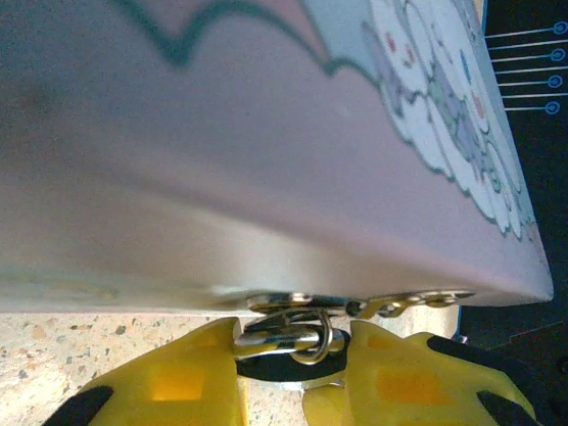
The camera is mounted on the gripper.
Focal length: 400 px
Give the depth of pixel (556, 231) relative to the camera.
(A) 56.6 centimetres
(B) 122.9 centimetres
A

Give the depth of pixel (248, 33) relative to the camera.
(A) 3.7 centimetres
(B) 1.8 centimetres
A

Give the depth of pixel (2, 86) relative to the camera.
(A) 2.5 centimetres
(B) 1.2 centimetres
A

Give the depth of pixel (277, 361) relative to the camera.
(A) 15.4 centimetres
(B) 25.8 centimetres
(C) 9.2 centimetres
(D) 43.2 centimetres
C

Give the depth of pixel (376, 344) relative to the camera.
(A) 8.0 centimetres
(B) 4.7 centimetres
A

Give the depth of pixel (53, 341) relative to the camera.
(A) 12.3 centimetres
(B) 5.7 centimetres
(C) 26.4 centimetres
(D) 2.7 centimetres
A

